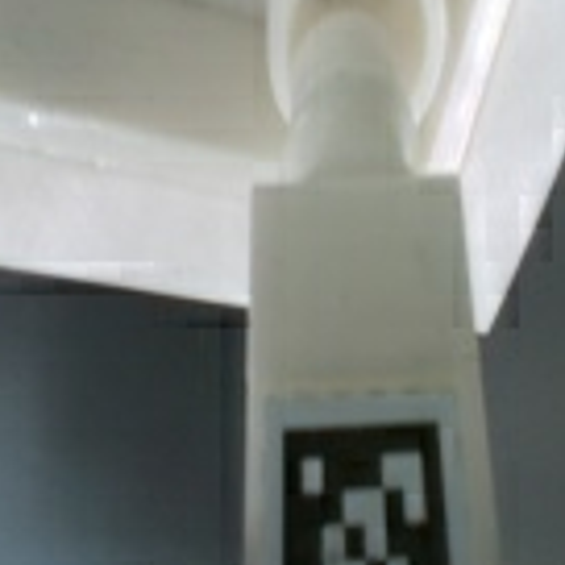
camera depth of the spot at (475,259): 149 mm
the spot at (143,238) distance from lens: 139 mm
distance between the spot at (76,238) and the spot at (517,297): 129 mm
